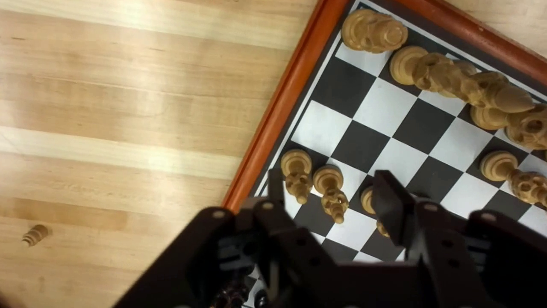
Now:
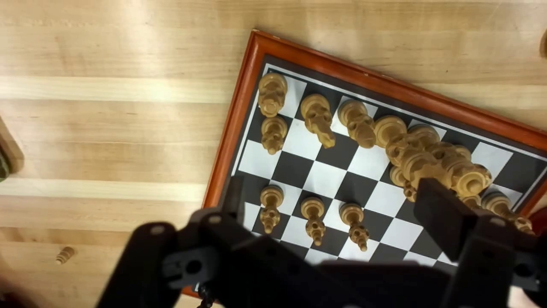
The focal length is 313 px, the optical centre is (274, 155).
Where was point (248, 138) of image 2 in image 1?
[311, 99]
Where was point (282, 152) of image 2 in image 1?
[352, 122]
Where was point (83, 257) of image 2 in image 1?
[59, 240]
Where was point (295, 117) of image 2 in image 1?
[379, 76]
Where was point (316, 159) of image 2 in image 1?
[393, 135]
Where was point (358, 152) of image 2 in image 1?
[448, 132]
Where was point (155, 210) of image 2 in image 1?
[166, 185]
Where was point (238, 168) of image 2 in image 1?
[291, 138]
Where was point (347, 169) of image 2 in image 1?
[429, 153]
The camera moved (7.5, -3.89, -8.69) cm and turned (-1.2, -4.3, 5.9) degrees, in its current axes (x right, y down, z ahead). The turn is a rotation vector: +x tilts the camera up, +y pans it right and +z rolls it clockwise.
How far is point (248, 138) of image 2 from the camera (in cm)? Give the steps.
In image 1: (311, 99)
Lens distortion: small
With the camera's turn undone = (311, 99) rotated by (1.2, 4.3, -5.9) degrees = (329, 87)
Shift in x = 329 - 248 = 81 px
Pixels from centre = 329 - 274 = 55 px
Depth = (focal length · move right - pixels from centre · move ahead) / shift = (313 · 7.5 - 55 · (-8.69)) / 81 = (2347.5 - (-477.95)) / 81 = 2825.45 / 81 = 34.9 cm
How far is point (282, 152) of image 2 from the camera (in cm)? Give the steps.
In image 1: (352, 122)
Lens distortion: small
With the camera's turn undone = (352, 122) rotated by (1.2, 4.3, -5.9) degrees = (373, 105)
Shift in x = 373 - 282 = 91 px
Pixels from centre = 373 - 274 = 99 px
Depth = (focal length · move right - pixels from centre · move ahead) / shift = (313 · 7.5 - 99 · (-8.69)) / 91 = (2347.5 - (-860.31)) / 91 = 3207.81 / 91 = 35.3 cm
